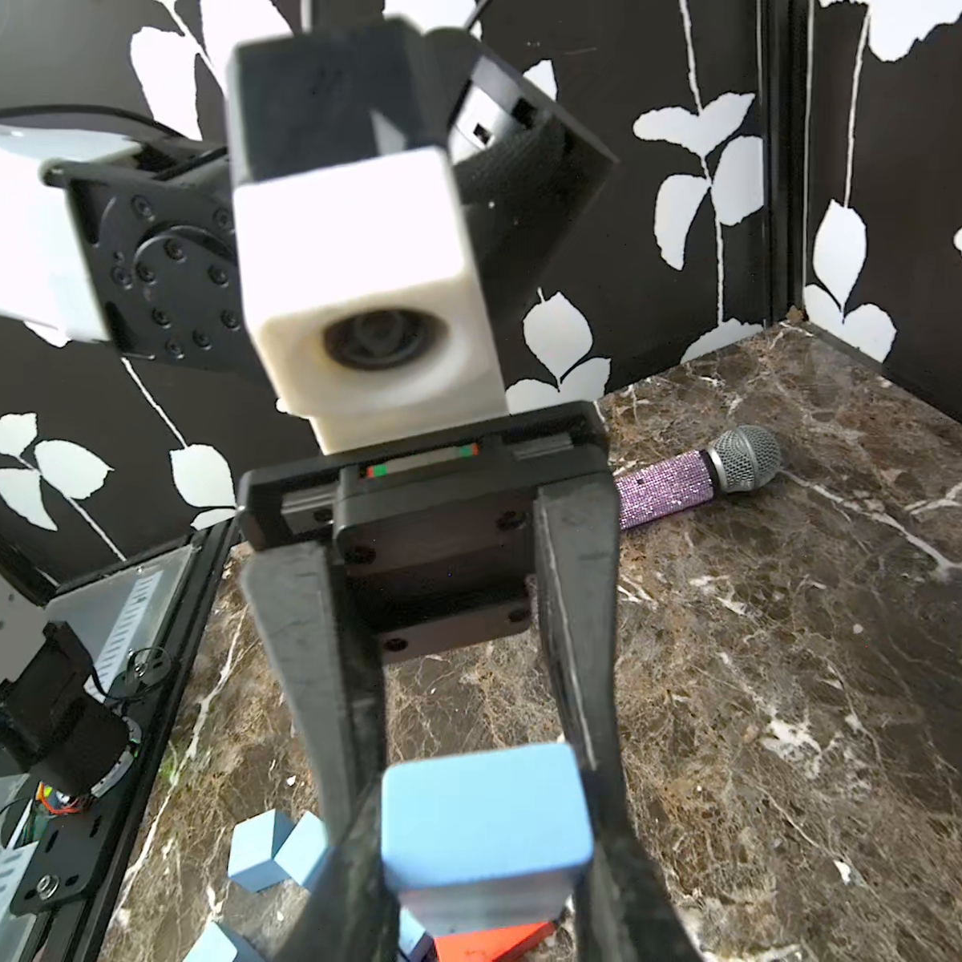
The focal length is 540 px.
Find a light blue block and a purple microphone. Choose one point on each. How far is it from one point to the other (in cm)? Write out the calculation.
Light blue block: at (487, 826), depth ≈ 7.5 cm
Purple microphone: at (738, 462), depth ≈ 42.1 cm
Difference in the image plane ≈ 21.3 cm
Depth difference = 42.1 - 7.5 = 34.6 cm
Total distance = √(difference in the image plane² + depth difference²) = √(21.3² + 34.6²) = 40.6 cm
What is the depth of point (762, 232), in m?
0.603
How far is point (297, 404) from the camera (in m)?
0.108
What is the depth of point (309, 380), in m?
0.099
